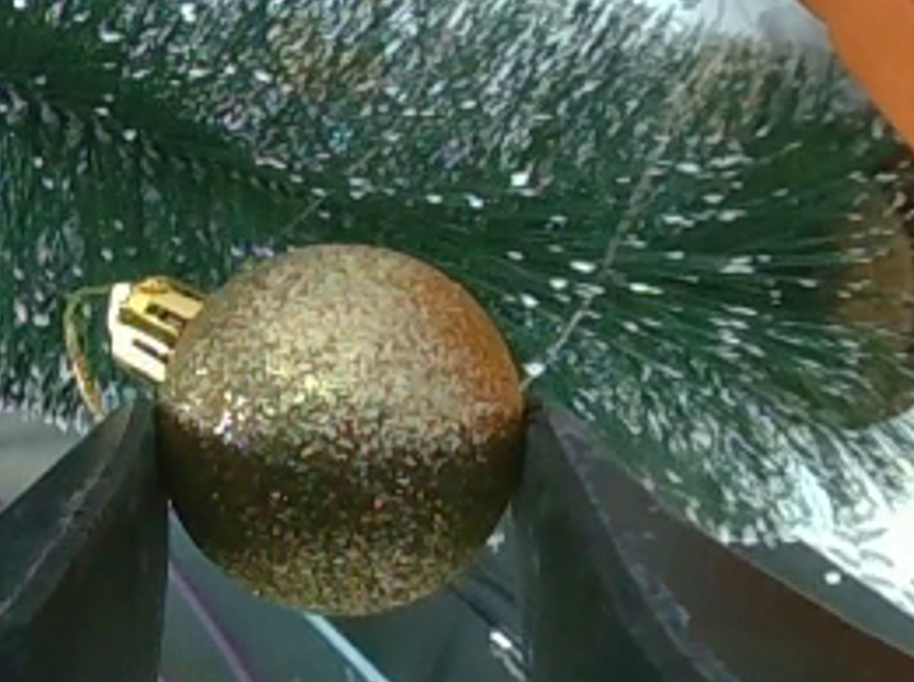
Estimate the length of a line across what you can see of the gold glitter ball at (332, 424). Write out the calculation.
Physical size ≈ 3.9 cm
Endpoints: (296, 248), (372, 614)
Apparent size = √((372 - 296)² + (614 - 248)²) = 374 px
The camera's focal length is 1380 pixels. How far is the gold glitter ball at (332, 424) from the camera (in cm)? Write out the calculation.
Distance from the camera = focal length × physical size / apparent size = 1380 × 3.9 / 374 = 14.4 cm
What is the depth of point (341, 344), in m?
0.138
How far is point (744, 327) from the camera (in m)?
0.268
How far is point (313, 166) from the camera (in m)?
0.226
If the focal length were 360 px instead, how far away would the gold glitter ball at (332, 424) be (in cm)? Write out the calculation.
Distance from the camera = focal length × physical size / apparent size = 360 × 3.9 / 374 = 3.8 cm
